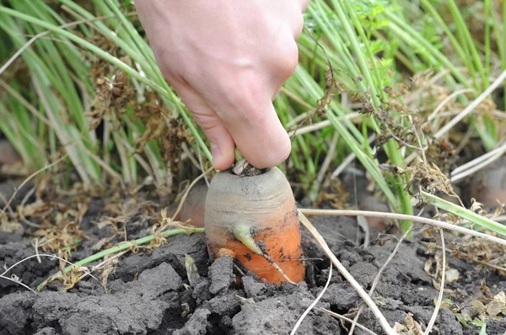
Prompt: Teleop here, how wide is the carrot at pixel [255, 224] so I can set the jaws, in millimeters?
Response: 53

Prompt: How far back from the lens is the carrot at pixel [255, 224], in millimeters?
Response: 454

